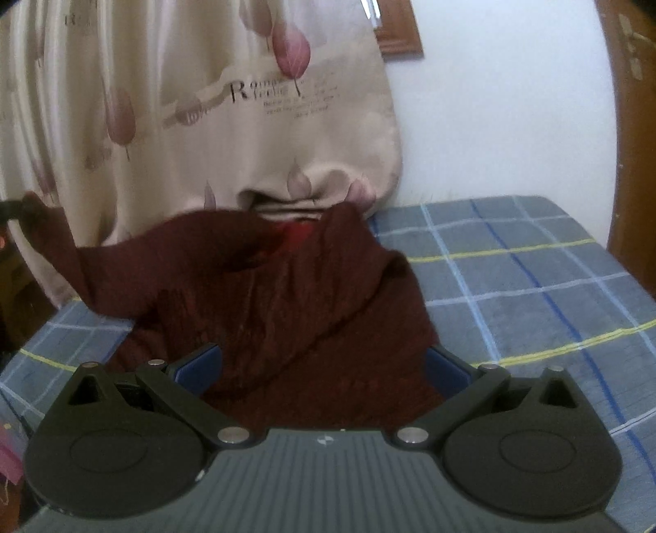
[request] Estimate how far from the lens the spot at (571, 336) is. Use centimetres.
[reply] Close to 23.6 centimeters.
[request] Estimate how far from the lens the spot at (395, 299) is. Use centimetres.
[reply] Close to 34.3 centimeters.
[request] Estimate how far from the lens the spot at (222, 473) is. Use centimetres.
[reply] Close to 4.3 centimeters.
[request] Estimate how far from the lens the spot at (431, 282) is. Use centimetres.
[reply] Close to 38.2 centimeters.
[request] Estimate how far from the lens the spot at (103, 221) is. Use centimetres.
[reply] Close to 71.0 centimeters.
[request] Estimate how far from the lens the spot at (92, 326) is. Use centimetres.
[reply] Close to 46.1 centimeters.
